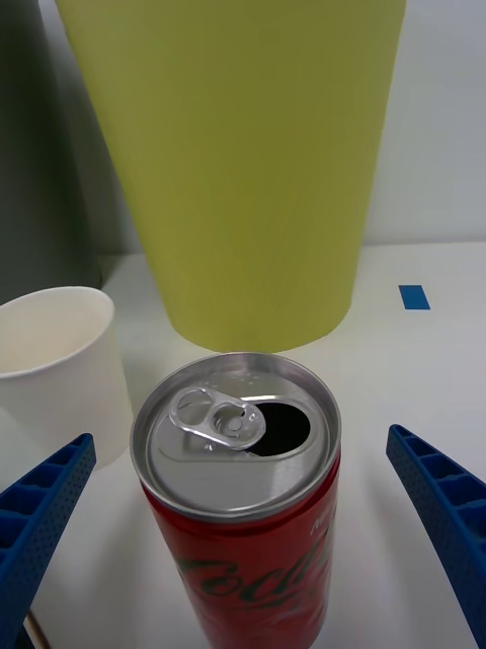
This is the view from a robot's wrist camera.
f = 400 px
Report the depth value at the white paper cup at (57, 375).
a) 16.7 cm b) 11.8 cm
a
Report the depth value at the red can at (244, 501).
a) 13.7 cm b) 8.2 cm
b
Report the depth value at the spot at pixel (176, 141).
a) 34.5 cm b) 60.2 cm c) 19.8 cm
c
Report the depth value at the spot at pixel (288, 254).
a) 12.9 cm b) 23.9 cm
b
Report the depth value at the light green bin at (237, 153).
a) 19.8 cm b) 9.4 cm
a
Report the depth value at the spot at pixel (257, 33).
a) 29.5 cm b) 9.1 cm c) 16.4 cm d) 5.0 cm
c
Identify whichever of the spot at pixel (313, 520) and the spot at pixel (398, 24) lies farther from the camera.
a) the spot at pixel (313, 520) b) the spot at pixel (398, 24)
b
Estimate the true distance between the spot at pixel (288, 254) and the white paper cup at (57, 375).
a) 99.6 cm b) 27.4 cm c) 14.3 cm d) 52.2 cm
c
